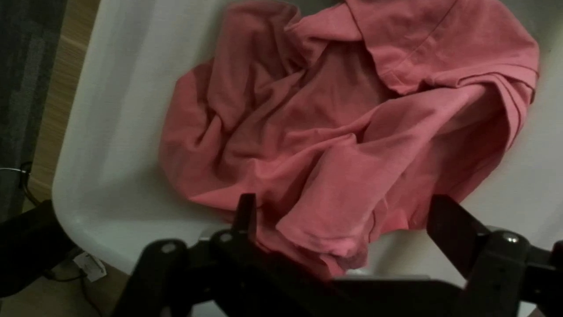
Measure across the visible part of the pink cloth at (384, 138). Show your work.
True span ≈ 23.4 cm
Edge pixels: (162, 138), (514, 138)
Apparent span = 514 - 162 = 352 px
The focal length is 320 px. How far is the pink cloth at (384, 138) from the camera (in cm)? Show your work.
Depth = focal length * true span / apparent span = 320 * 23.4 / 352 = 21.3 cm
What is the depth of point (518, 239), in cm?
11.4
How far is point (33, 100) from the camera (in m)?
1.40
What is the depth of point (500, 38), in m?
0.21
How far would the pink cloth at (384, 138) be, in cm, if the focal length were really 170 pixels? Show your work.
Depth = focal length * true span / apparent span = 170 * 23.4 / 352 = 11.3 cm
